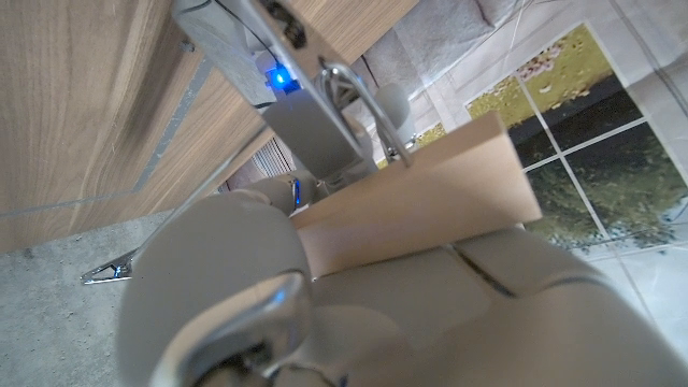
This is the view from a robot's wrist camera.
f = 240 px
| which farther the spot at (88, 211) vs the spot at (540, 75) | spot at (88, 211) |
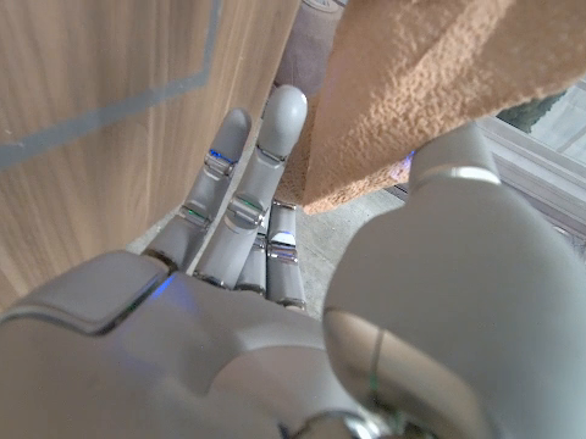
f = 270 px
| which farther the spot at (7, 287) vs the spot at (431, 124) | spot at (7, 287) |
